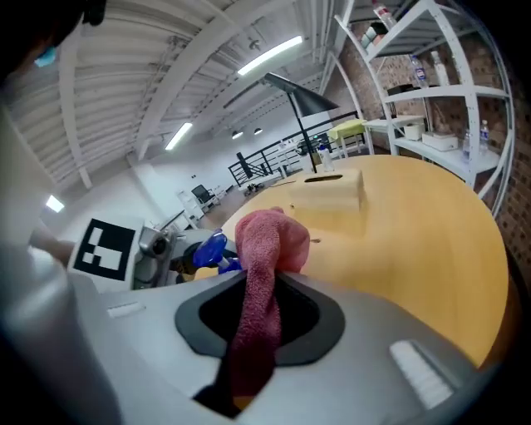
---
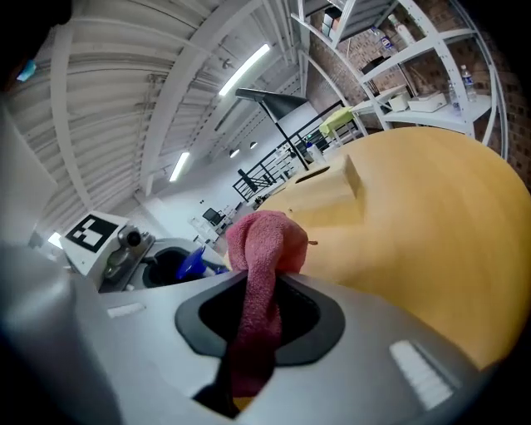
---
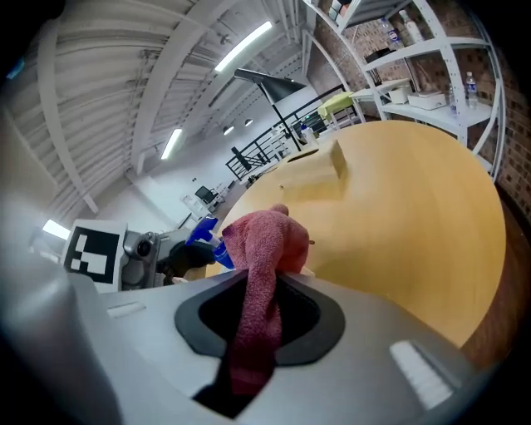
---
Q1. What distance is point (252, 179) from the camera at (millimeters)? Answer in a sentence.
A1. I'd say 3719 mm.

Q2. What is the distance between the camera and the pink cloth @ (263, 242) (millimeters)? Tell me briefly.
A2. Estimated at 100 mm.

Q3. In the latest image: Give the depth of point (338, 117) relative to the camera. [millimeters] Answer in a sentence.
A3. It's 2293 mm away.

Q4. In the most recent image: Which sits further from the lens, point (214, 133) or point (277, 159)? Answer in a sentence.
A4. I'd go with point (214, 133).

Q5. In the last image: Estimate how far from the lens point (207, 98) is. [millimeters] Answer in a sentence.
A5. It's about 2592 mm away.

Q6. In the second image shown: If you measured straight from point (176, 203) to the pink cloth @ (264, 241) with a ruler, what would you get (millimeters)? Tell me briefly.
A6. Around 4826 mm.

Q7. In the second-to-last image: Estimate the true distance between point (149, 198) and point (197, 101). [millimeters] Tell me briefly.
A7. 3229 mm or so.

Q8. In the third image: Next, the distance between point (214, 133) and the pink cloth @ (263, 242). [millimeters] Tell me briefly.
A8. Estimated: 6234 mm.

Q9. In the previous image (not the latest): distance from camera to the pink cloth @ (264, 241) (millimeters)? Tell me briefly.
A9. 100 mm from the camera.

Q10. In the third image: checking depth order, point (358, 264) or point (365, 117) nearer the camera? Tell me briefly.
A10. Closer: point (358, 264)

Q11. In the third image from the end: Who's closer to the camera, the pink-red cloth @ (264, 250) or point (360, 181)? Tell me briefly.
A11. The pink-red cloth @ (264, 250), it seems.

